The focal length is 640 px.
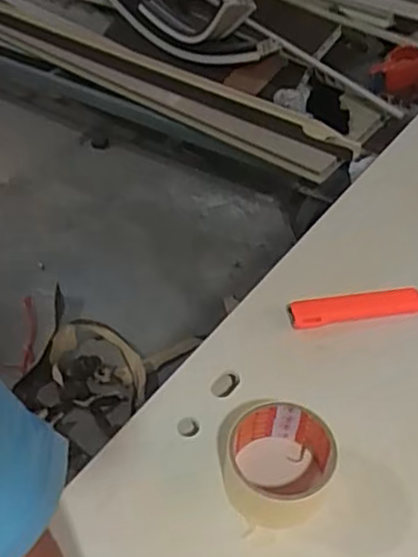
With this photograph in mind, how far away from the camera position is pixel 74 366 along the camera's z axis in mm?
1633

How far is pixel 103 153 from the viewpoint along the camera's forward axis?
8.048 ft

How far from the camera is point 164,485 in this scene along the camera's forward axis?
535 mm

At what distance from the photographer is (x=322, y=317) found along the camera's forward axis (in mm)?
647

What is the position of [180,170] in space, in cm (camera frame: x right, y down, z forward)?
(-10.1, -38.8, 229.0)

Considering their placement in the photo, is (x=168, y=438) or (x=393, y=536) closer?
(x=393, y=536)

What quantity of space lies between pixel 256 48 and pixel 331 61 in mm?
319

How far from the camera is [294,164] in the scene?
174.9 centimetres

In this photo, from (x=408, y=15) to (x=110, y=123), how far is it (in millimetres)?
1143

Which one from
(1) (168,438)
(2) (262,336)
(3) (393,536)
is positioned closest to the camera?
(3) (393,536)

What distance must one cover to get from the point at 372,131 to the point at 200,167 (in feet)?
2.063

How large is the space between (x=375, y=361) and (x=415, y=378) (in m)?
0.040

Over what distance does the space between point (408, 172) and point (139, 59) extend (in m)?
1.260

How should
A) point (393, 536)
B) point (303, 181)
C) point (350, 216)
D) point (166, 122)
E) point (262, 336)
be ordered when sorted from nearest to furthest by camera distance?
point (393, 536) → point (262, 336) → point (350, 216) → point (303, 181) → point (166, 122)

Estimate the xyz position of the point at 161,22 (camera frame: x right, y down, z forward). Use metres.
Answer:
(-0.152, -0.816, 2.035)

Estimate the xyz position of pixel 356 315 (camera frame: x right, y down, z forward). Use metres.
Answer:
(0.151, 0.038, 0.654)

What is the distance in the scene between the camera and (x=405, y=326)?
65.2 centimetres

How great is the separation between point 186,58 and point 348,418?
5.039 feet

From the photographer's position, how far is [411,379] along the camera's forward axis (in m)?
0.603

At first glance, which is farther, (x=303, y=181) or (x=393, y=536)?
(x=303, y=181)

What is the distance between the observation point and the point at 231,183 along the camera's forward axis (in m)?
2.122

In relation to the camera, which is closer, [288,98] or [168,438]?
[168,438]

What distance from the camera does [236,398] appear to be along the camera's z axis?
0.593 meters
